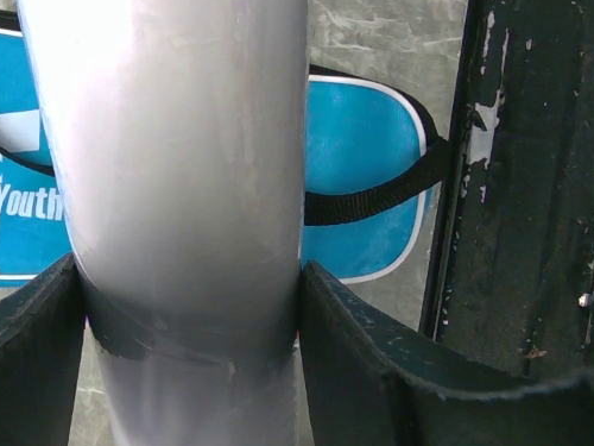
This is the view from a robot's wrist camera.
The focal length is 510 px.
> Is the spot at pixel (301,413) in excess of 60 centimetres from the lens?
No
> Which is more close to camera, the spot at pixel (412,232) or the spot at pixel (81,439)?
The spot at pixel (412,232)
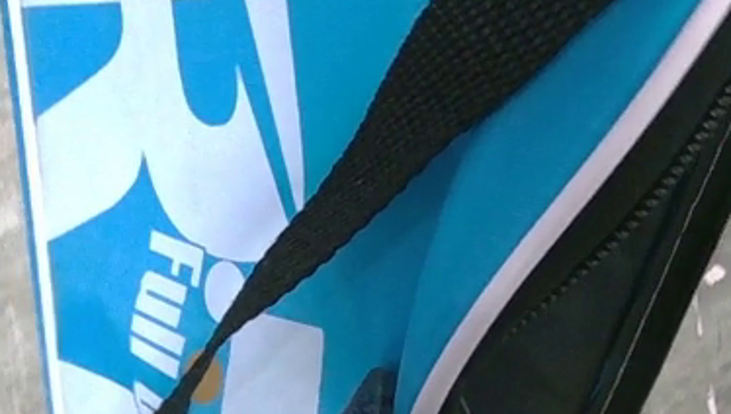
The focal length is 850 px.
> Is the spot at pixel (149,336) in excess of 10 centimetres from the lens?
Yes
> Which is more close to camera, the spot at pixel (591,207) or the spot at pixel (30,202)?
The spot at pixel (591,207)
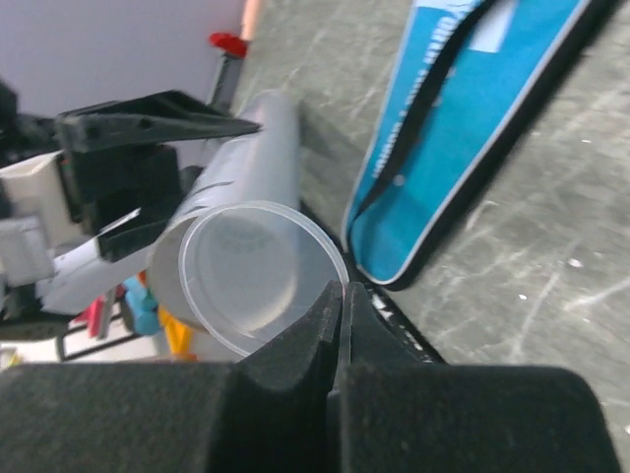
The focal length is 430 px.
> Is the spot at pixel (363,179) in excess of 90 centimetres from the lens?
No
> Which is more close to camera, the spot at pixel (112,196) or the spot at pixel (559,384)?
The spot at pixel (559,384)
